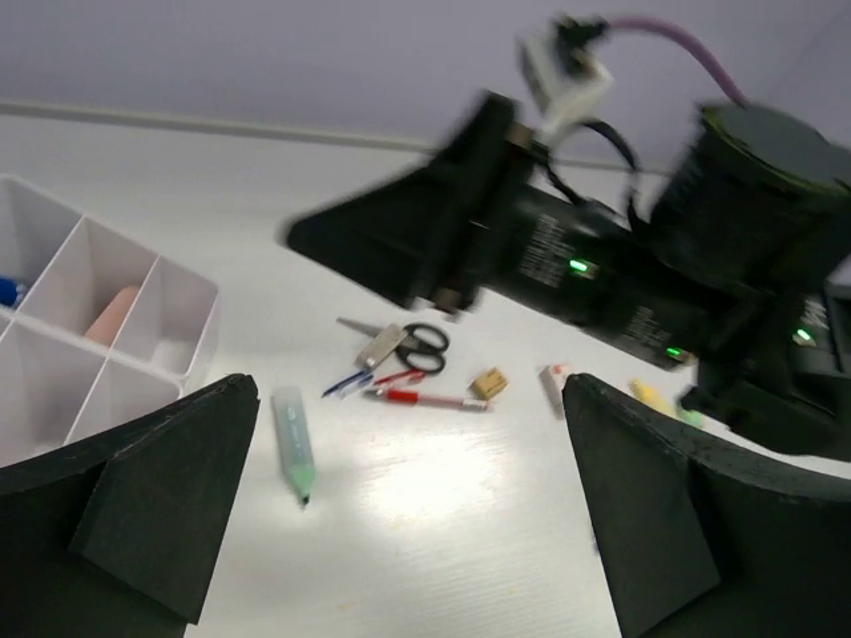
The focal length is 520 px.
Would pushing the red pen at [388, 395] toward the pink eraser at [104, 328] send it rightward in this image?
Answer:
no
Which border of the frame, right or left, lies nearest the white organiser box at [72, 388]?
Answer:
left
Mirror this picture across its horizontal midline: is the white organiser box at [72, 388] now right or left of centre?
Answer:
left
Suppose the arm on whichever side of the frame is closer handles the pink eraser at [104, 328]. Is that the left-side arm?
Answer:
yes
